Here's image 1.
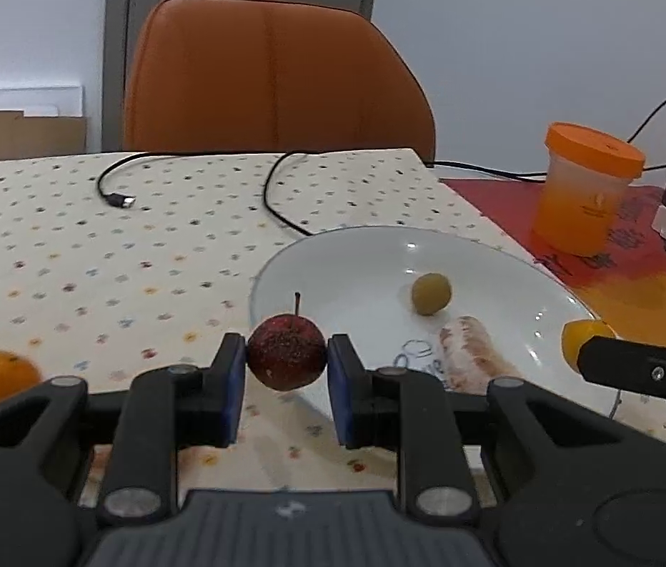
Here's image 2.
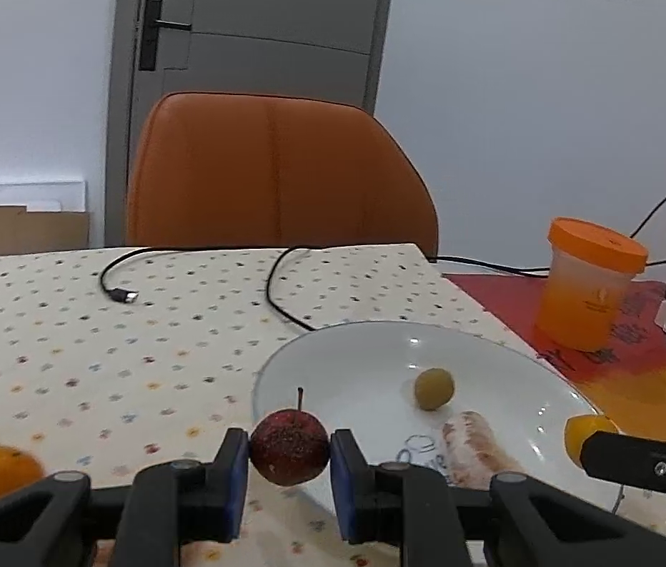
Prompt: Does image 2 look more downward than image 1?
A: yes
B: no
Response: B

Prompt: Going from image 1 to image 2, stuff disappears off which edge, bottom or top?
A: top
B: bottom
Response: B

